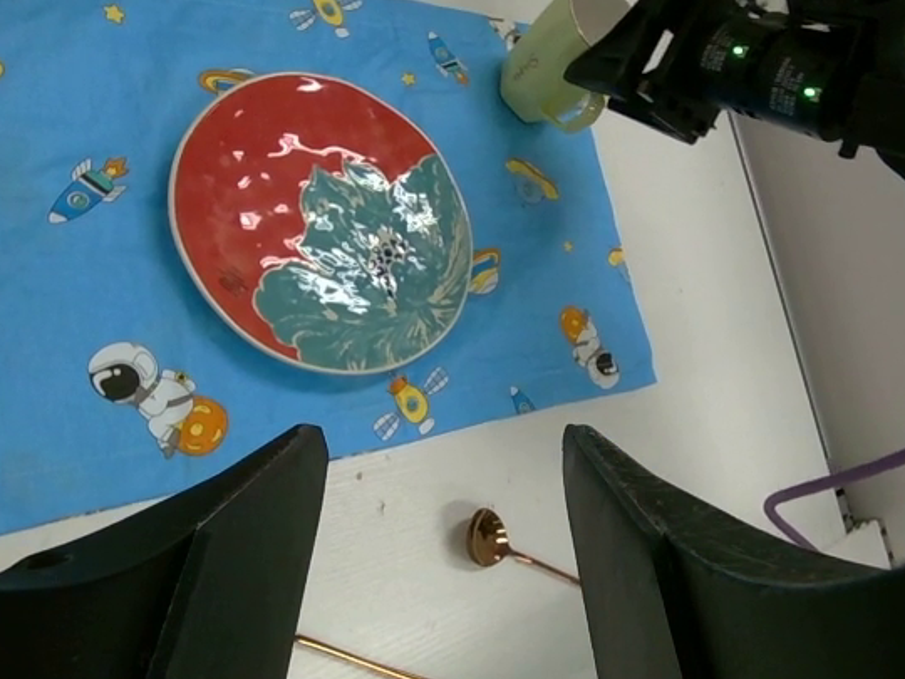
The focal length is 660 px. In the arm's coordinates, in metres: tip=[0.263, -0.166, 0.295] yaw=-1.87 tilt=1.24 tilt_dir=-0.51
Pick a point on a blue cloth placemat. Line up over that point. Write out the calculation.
Blue cloth placemat: pixel (71, 66)
Going straight down, the gripper lands at: (198, 511)
Gap right in the image ≈ -0.103 m
Gap up in the image ≈ 0.259 m
Image right, in the arm's axes = (cos(yaw), sin(yaw)) = (cos(-1.87), sin(-1.87)) = (-0.295, -0.956)
Image up, in the arm's axes = (-sin(yaw), cos(yaw)) = (0.956, -0.295)
Move = gap right × image right + gap up × image up = -0.103 × (-0.295, -0.956) + 0.259 × (0.956, -0.295) = (0.278, 0.022) m
Target = tip + move = (0.263, -0.166) + (0.278, 0.022) = (0.541, -0.144) m
Length of the move = √(0.278² + 0.022²) = 0.279 m
Lined up before the move (within 0.02 m)? 0.279 ≥ 0.02, so no
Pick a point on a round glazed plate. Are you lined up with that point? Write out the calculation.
Round glazed plate: pixel (320, 228)
Going straight down, the gripper lands at: (198, 511)
Gap right in the image ≈ 0.058 m
Gap up in the image ≈ 0.192 m
Image right, in the arm's axes = (cos(yaw), sin(yaw)) = (cos(-1.87), sin(-1.87)) = (-0.295, -0.956)
Image up, in the arm's axes = (-sin(yaw), cos(yaw)) = (0.956, -0.295)
Move = gap right × image right + gap up × image up = 0.058 × (-0.295, -0.956) + 0.192 × (0.956, -0.295) = (0.166, -0.112) m
Target = tip + move = (0.263, -0.166) + (0.166, -0.112) = (0.429, -0.278) m
Length of the move = √(0.166² + (-0.112)²) = 0.200 m
Lined up (within 0.02 m)? 0.200 ≥ 0.02, so no
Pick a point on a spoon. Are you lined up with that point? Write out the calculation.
Spoon: pixel (488, 539)
Going straight down, the gripper lands at: (198, 511)
Gap right in the image ≈ 0.194 m
Gap up in the image ≈ -0.014 m
Image right, in the arm's axes = (cos(yaw), sin(yaw)) = (cos(-1.87), sin(-1.87)) = (-0.295, -0.956)
Image up, in the arm's axes = (-sin(yaw), cos(yaw)) = (0.956, -0.295)
Move = gap right × image right + gap up × image up = 0.194 × (-0.295, -0.956) + (-0.014) × (0.956, -0.295) = (-0.071, -0.181) m
Target = tip + move = (0.263, -0.166) + (-0.071, -0.181) = (0.192, -0.347) m
Length of the move = √((-0.071)² + (-0.181)²) = 0.194 m
Lined up (within 0.02 m)? 0.194 ≥ 0.02, so no
